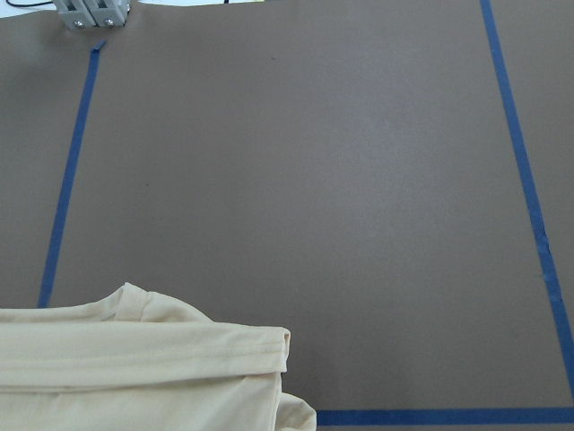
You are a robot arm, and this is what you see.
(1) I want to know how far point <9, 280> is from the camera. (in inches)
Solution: 13.4 inches
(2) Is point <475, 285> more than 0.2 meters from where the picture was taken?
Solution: yes
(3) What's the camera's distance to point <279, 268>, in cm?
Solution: 32.8 centimeters
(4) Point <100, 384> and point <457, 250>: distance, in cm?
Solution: 28.6 centimeters
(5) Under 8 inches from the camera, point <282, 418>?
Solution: no
